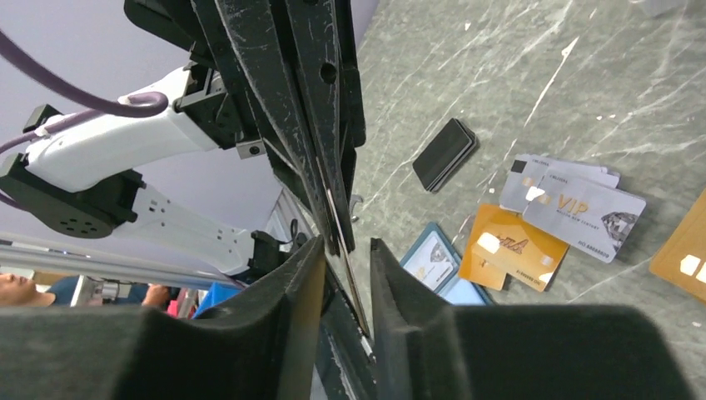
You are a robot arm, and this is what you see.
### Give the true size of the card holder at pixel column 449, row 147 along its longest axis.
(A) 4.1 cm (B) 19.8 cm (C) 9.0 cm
C

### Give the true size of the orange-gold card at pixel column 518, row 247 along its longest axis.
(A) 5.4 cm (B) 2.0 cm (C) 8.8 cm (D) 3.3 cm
C

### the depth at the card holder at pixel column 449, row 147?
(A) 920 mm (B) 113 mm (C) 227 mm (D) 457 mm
D

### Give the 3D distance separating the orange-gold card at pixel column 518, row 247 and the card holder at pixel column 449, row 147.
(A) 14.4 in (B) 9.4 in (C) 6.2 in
C

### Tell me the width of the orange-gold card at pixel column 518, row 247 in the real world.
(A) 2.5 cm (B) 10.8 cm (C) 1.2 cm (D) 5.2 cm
D

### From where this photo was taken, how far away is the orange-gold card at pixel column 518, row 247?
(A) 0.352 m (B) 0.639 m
A

